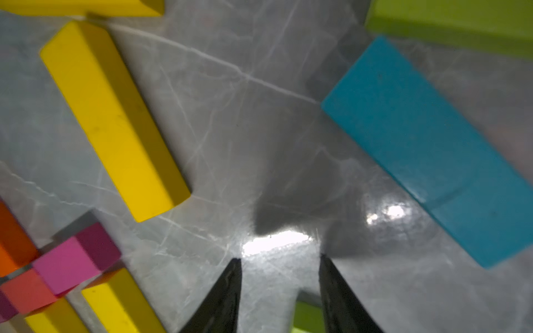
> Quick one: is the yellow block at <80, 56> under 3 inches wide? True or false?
true
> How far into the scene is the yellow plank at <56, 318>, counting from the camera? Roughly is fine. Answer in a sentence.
The camera depth at the yellow plank at <56, 318> is 6 inches.
